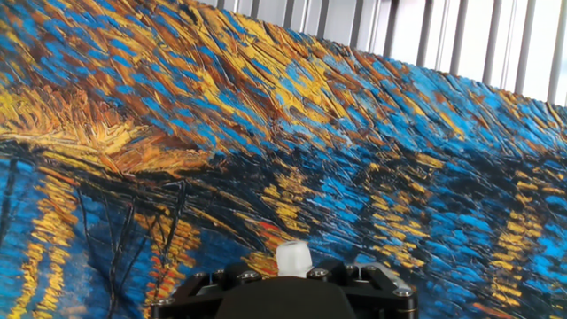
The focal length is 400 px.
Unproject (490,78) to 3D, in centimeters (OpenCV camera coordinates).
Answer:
(24.6, -10.5, 48.7)

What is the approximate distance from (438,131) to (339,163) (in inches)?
4.96

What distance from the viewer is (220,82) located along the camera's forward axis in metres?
0.481

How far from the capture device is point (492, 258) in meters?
0.486

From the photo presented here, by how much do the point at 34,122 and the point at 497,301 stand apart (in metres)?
0.595

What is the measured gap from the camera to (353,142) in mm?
485

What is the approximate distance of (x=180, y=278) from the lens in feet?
1.578

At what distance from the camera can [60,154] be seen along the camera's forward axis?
0.478 meters

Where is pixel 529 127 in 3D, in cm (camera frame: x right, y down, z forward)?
(29.4, -4.6, 48.8)

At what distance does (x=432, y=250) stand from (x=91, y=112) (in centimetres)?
44.1

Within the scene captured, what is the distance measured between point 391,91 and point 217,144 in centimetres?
21.9

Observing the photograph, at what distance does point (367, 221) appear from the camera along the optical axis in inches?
19.11

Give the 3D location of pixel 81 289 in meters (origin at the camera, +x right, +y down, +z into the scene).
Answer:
(-0.244, 0.147, 0.478)

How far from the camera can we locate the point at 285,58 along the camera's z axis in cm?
48.3

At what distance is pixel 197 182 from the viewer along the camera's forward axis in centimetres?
48.2

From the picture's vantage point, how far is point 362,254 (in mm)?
485

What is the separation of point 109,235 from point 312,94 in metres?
0.295

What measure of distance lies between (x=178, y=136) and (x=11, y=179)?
205mm
